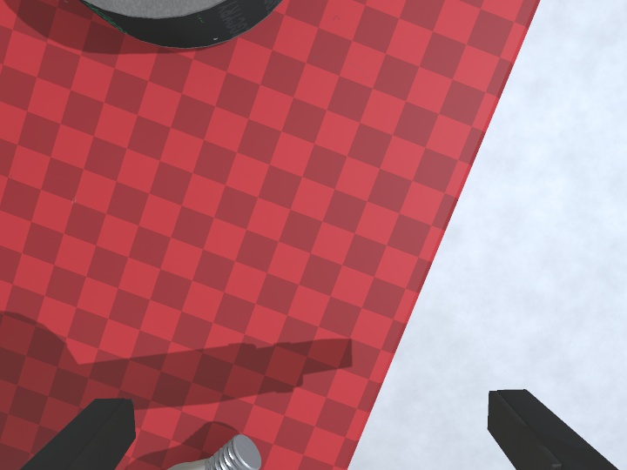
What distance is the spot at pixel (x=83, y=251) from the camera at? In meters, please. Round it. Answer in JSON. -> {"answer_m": 0.16}
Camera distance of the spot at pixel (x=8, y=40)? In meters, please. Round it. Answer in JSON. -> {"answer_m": 0.15}
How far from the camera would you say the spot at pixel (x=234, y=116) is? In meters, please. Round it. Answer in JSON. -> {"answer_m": 0.15}
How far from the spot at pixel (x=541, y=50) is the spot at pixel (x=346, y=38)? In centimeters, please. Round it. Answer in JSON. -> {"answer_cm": 77}
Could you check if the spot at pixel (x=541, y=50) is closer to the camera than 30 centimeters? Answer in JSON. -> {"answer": false}
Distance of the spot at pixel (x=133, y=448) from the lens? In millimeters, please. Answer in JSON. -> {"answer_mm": 164}
